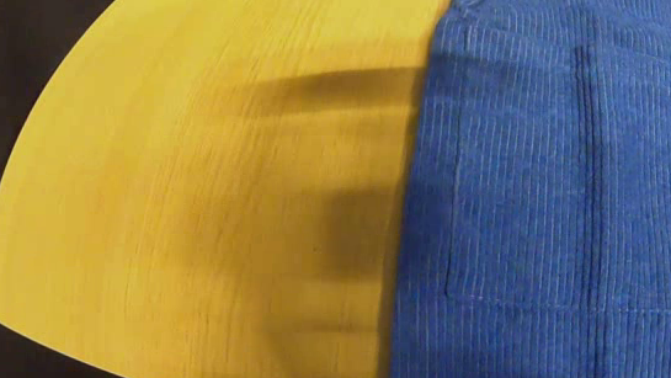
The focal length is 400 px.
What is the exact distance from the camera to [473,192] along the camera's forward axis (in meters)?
0.150

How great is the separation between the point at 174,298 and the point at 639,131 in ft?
0.777

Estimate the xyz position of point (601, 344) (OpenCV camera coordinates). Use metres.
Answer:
(0.096, 0.061, 0.108)

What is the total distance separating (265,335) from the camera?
0.527ft

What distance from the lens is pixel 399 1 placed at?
0.207 meters

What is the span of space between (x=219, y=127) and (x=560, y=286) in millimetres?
186

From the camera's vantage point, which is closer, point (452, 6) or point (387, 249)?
point (387, 249)

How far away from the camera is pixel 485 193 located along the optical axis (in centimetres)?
14.8

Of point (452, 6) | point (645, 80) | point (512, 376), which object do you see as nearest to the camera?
point (512, 376)

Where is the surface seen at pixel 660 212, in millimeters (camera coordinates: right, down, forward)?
(128, 2, 120)

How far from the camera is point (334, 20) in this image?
8.42 inches

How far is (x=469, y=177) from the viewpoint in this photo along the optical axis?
6.01 inches

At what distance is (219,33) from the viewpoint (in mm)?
244

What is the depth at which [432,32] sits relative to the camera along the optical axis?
0.190 m

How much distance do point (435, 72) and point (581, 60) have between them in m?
0.071

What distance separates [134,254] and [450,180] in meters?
0.172

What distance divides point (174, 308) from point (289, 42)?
0.558 feet

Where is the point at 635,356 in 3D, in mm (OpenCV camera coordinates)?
(110, 66, 101)

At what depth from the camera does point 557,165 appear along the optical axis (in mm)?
143

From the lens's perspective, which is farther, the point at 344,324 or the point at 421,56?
the point at 421,56

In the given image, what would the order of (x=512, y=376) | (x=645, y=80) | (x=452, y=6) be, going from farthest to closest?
(x=452, y=6)
(x=645, y=80)
(x=512, y=376)

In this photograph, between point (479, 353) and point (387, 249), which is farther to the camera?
point (387, 249)
